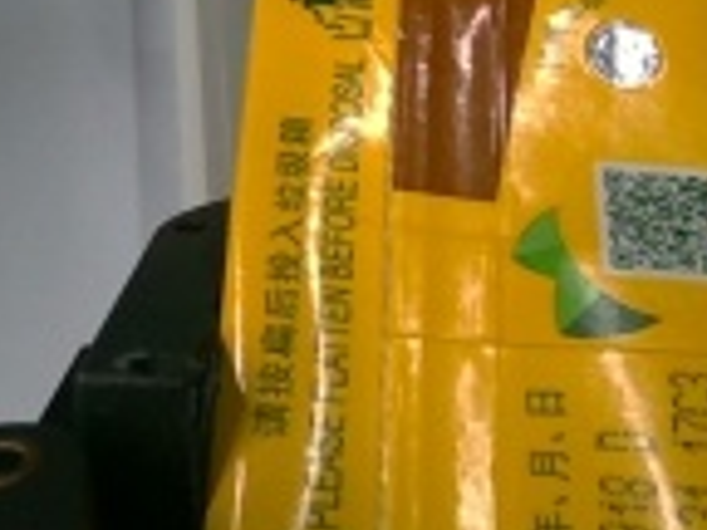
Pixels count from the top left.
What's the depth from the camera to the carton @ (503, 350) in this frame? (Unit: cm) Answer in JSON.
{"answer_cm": 8.0}
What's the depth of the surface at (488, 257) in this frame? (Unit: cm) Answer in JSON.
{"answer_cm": 8.2}
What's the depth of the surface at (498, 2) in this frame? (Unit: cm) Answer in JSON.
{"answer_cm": 8.8}
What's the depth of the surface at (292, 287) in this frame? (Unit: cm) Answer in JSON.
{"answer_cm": 8.2}
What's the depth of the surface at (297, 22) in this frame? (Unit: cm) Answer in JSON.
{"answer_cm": 8.8}
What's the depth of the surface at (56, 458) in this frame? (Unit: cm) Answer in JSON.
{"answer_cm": 6.9}
